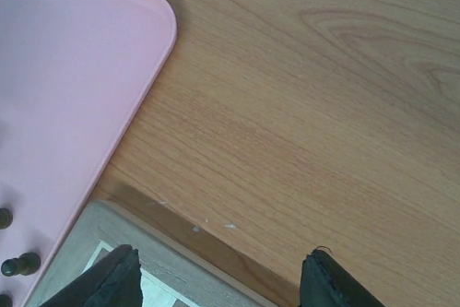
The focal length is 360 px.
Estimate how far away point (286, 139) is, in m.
0.258
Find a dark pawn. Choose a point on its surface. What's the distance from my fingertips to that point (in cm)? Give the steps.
Where the fingertips would meet: at (223, 268), depth ~ 9.5 cm
Dark pawn: at (28, 263), depth ~ 25.3 cm
Ahead = object depth - fingertip depth = 25.3 - 9.5 = 15.8 cm
Right of the fingertips ~ -13.7 cm
Down from the fingertips ~ 5.3 cm
Total distance = sqrt(ahead**2 + right**2 + down**2) = sqrt(15.8**2 + (-13.7)**2 + 5.3**2) = 21.6 cm
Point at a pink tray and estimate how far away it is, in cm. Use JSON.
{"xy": [46, 48], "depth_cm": 29.4}
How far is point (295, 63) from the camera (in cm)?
26.7
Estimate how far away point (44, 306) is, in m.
0.059
